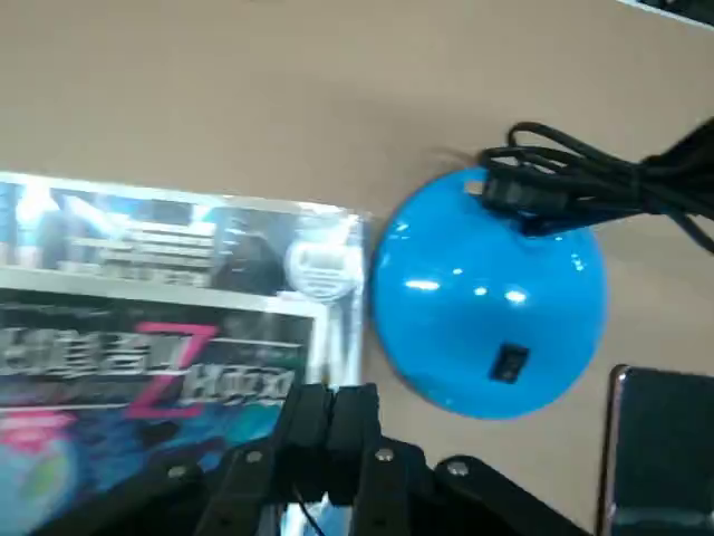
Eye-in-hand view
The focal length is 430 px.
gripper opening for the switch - 1.4 centimetres
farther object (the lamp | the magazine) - the lamp
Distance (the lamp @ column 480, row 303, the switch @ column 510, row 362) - 3.9 centimetres
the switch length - 2.1 centimetres
